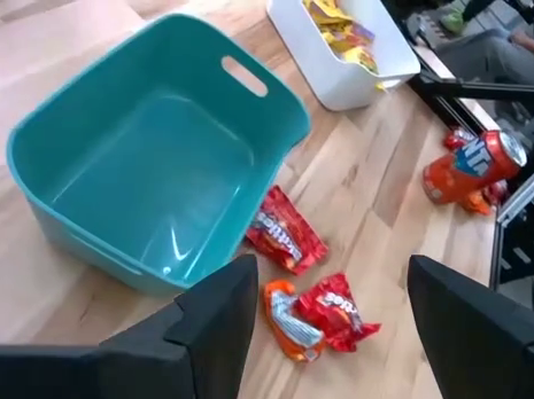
Lining up the fingers on the white bin at (x=342, y=81) means moving them 36 mm right and 47 mm up.
The gripper-frame vertical offset from the gripper line to the red packet at (x=325, y=307) comes out to 144 mm down.
The camera is separated from the white bin at (x=342, y=81) by 444 mm.
With the gripper as reference, the small teal bin at (x=146, y=154) sits to the left.
To be level with the red packet at (x=325, y=307), the gripper must still advance 190 mm.
